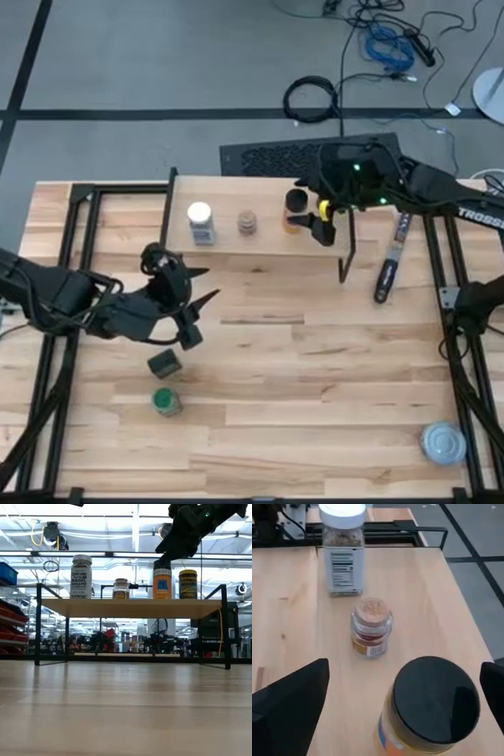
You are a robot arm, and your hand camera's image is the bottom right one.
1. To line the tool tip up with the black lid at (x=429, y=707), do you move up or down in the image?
For pointing at the black lid at (x=429, y=707), the required shift in the wrist image is down.
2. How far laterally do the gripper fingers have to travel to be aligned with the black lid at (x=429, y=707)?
The left/right displacement of the black lid at (x=429, y=707) relative to the tool tip is 1.1 cm to the right.
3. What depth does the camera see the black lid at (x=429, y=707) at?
The photo places the black lid at (x=429, y=707) at a depth of 10.8 cm.
